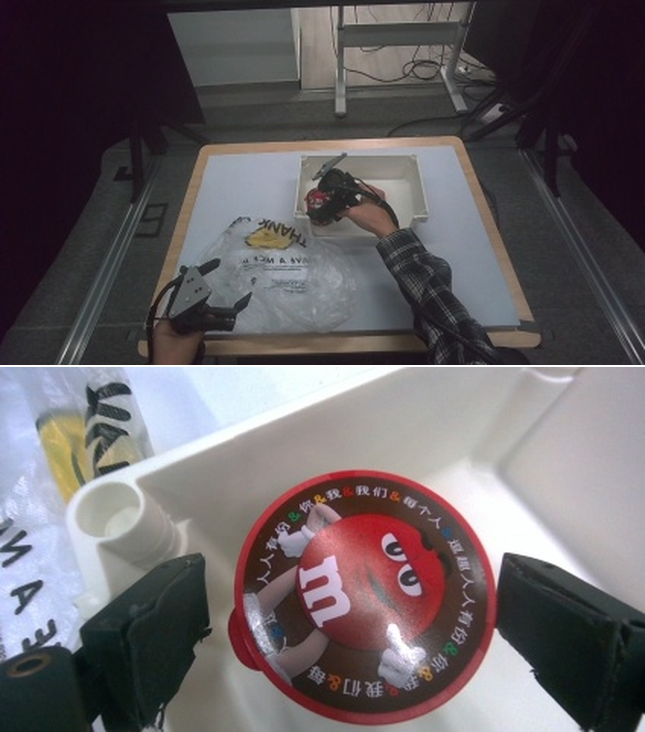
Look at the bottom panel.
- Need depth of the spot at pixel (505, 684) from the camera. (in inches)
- 5.5 in
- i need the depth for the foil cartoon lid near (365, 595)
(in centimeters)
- 7.7 cm
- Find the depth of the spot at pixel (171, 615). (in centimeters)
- 7.1 cm
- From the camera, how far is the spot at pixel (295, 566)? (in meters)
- 0.081 m
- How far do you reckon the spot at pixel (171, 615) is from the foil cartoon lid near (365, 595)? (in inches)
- 1.7 in
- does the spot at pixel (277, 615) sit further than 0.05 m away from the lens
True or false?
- True
